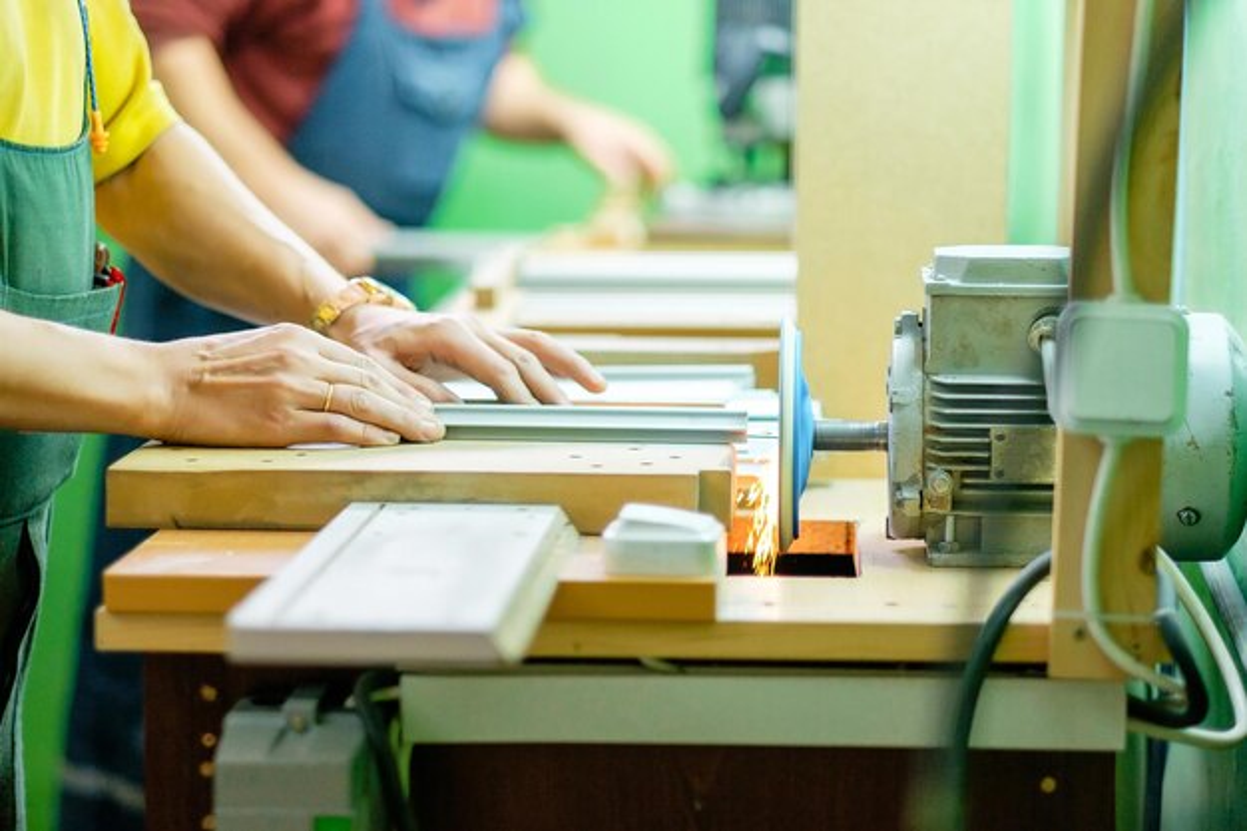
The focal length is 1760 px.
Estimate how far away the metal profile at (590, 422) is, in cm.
145.9
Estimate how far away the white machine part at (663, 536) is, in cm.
115.2
